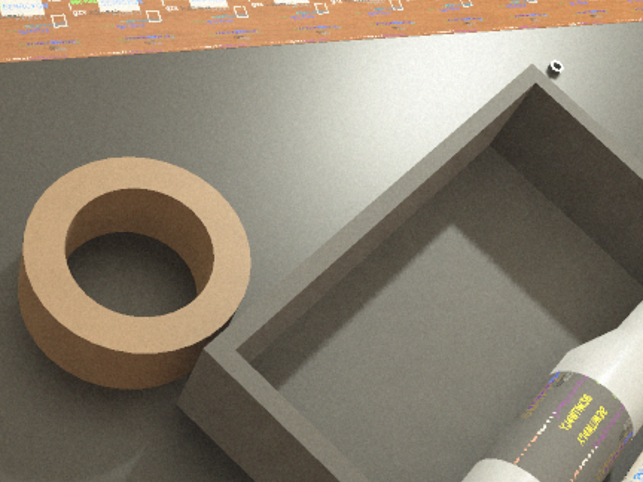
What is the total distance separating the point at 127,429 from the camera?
1.837 ft

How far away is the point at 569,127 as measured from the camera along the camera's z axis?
0.667 metres

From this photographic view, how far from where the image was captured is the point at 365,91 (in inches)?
28.33

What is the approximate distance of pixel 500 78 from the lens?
764 millimetres

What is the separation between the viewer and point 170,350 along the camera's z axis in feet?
1.758

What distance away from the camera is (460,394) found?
24.50 inches

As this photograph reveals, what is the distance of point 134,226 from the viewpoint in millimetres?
611

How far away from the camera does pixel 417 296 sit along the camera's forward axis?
64.7 cm

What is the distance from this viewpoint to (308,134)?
2.256ft
